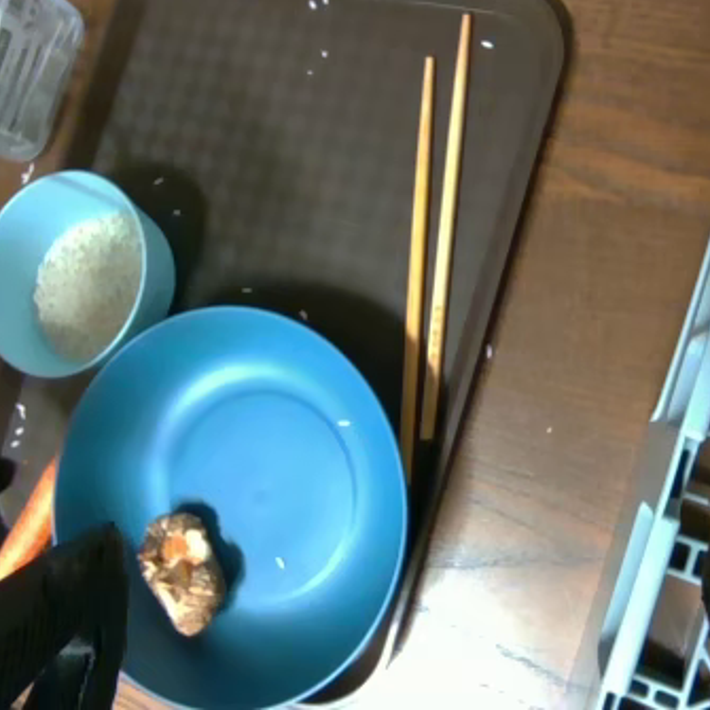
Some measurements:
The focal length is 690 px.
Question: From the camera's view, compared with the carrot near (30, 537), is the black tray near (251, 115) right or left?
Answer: right

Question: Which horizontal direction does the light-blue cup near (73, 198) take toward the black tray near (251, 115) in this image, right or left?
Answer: right

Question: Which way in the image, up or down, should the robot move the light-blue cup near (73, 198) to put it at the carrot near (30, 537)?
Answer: down

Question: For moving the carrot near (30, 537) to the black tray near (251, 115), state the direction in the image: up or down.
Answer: up

